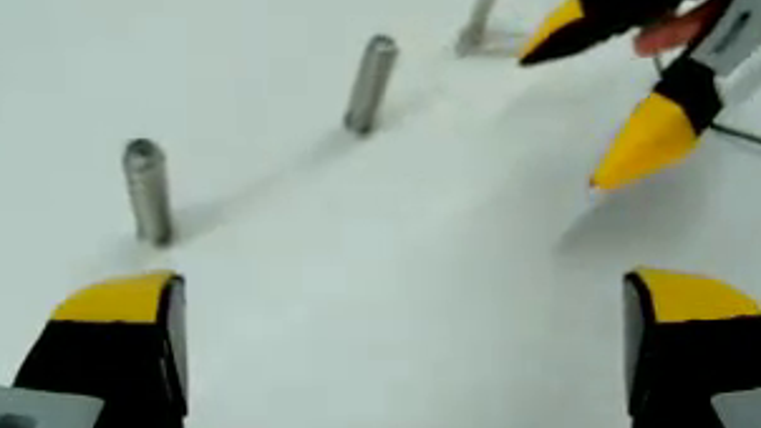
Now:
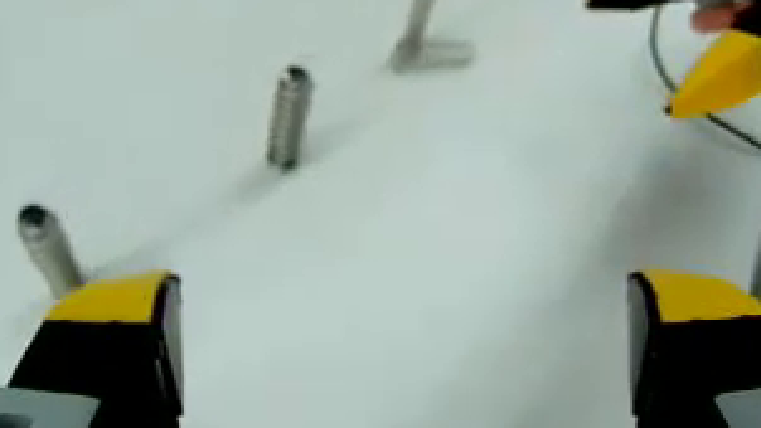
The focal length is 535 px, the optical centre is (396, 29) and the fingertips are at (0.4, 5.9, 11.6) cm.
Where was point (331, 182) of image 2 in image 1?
[400, 152]
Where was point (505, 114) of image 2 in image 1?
[559, 99]
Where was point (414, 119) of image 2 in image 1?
[477, 100]
